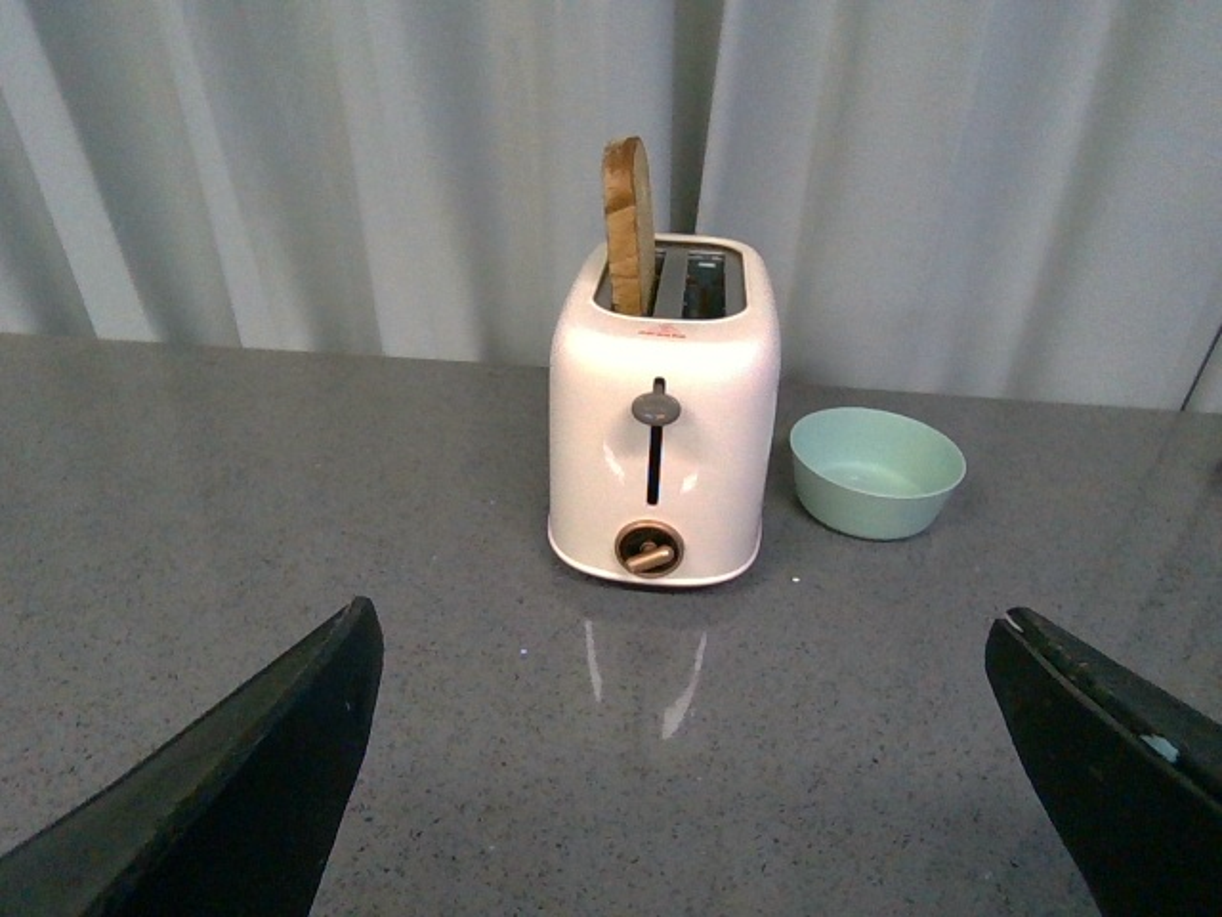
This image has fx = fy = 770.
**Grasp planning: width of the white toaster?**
0.121 m

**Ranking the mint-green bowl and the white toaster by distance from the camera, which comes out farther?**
The mint-green bowl

